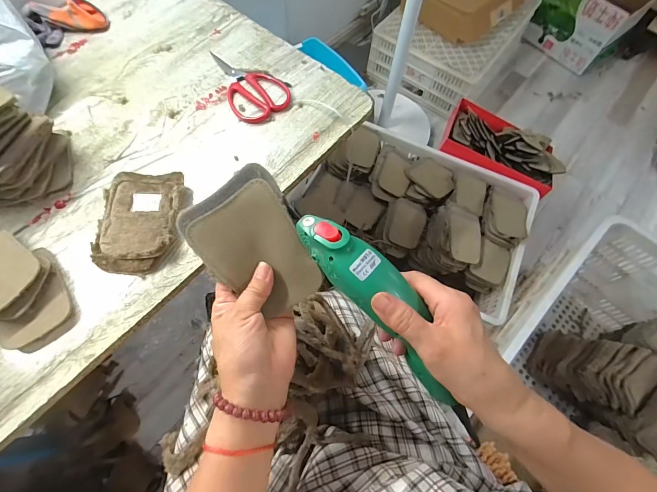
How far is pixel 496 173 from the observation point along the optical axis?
94.6cm

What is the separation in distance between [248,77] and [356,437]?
1.884 ft

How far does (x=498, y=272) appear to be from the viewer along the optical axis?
2.726ft

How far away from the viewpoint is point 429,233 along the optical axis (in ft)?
2.89

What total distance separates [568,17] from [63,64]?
181.5 cm

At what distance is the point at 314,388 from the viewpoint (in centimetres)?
33.6

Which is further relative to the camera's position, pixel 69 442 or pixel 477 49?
pixel 477 49

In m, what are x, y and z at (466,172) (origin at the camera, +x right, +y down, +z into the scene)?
(0.403, -0.215, 0.981)

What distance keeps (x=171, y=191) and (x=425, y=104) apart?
1.14m

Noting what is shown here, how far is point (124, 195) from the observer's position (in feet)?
1.49

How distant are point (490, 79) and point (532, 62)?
32.3cm

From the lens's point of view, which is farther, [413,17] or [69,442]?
[413,17]

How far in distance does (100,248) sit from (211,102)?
0.30 metres

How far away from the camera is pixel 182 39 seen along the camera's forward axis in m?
0.63

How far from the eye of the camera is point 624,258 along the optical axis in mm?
796

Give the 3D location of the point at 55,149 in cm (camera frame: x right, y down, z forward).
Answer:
(-38.7, -13.7, 47.7)

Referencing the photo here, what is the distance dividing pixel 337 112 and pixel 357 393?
16.82 inches

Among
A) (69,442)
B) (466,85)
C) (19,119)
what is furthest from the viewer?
(466,85)

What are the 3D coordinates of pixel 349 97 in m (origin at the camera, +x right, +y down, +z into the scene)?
(0.037, -0.254, 0.574)

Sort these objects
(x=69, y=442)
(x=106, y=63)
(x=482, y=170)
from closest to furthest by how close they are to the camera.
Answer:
(x=106, y=63), (x=69, y=442), (x=482, y=170)

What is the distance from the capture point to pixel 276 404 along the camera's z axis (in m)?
0.28

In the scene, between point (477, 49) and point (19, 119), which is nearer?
point (19, 119)

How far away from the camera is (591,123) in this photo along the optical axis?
53.06 inches
